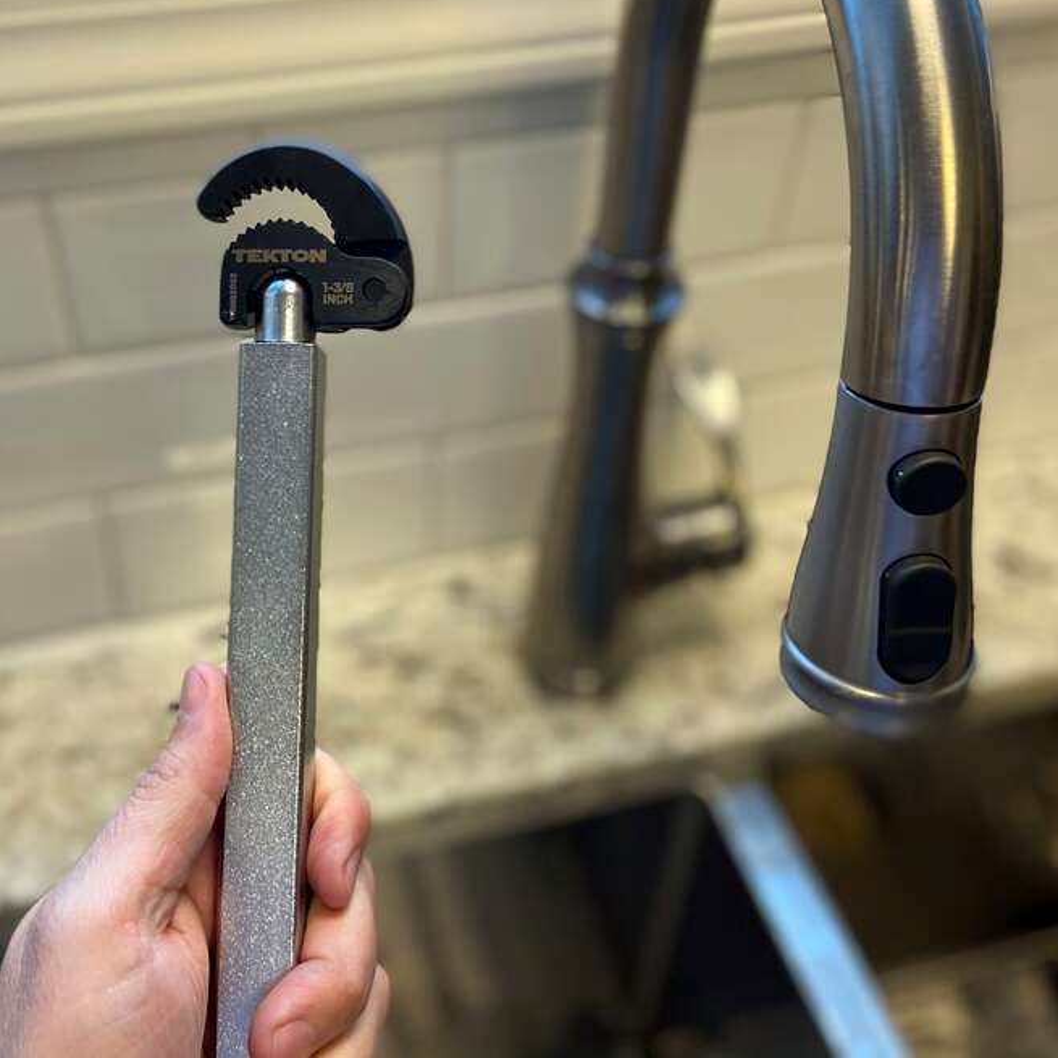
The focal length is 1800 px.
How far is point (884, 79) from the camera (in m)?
0.44
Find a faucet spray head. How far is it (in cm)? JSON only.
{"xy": [885, 569], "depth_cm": 45.7}
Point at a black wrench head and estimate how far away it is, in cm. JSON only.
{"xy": [304, 251], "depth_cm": 50.3}
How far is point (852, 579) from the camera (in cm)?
46.2
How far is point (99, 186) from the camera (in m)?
0.72
